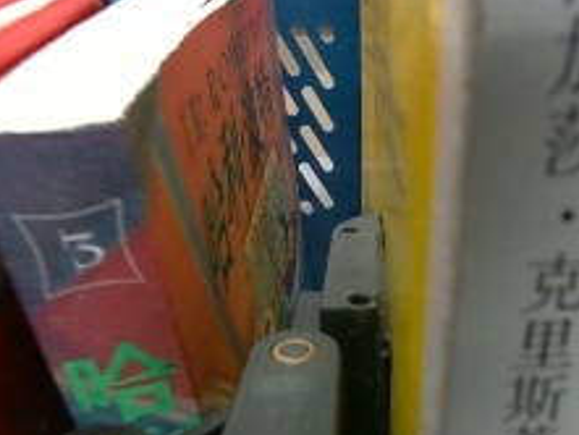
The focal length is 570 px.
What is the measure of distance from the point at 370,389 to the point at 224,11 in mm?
78

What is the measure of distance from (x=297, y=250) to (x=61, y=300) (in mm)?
173

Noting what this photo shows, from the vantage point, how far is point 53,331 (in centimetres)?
6.9

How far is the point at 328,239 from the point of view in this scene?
27.6cm

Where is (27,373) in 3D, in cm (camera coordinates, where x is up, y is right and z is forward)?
(-2.1, -3.4, 8.1)

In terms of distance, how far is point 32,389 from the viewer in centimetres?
7.5

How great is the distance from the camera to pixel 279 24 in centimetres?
22.9

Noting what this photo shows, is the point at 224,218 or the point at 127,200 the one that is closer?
the point at 127,200

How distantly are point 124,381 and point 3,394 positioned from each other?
0.053 ft

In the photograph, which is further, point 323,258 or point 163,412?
point 323,258

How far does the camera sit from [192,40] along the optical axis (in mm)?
81

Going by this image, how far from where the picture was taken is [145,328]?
0.231 ft

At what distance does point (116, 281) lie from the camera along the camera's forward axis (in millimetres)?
67

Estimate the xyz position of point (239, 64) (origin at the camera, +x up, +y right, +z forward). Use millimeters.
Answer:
(36, -11, 139)

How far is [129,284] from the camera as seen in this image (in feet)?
0.220

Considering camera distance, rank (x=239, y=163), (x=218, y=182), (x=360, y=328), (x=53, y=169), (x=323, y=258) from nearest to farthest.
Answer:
(x=53, y=169)
(x=360, y=328)
(x=218, y=182)
(x=239, y=163)
(x=323, y=258)
